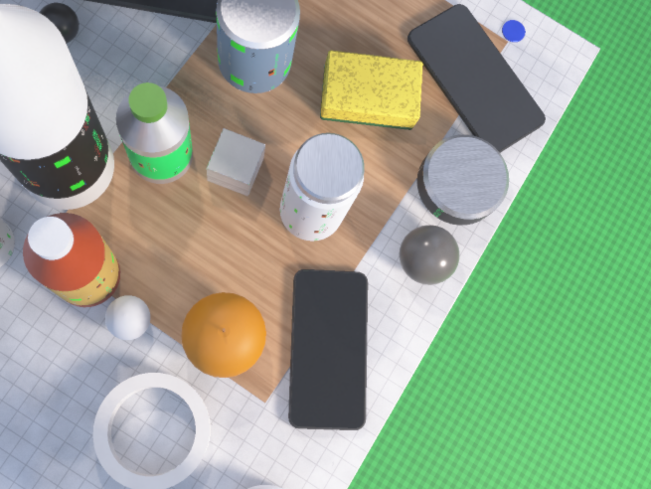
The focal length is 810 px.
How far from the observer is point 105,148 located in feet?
2.370

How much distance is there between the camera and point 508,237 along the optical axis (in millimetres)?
1455

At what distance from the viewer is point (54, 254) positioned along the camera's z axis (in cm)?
58.9

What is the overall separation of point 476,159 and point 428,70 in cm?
11.5

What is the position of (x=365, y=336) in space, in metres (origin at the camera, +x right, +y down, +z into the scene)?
(0.037, 0.086, 0.764)

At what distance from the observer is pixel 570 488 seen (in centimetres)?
137.7

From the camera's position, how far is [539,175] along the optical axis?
148.6 cm

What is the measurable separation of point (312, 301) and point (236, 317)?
0.313 ft

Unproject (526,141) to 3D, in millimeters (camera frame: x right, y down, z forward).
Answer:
(206, -106, 835)

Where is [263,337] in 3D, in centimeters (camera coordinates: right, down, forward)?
(-5.4, 8.1, 71.3)

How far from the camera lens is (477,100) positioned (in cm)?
82.7

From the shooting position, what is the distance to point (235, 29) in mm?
702

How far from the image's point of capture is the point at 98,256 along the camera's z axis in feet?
2.102

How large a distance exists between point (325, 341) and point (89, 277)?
229 millimetres

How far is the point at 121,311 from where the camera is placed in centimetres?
71.1

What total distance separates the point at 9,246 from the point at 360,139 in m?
0.348
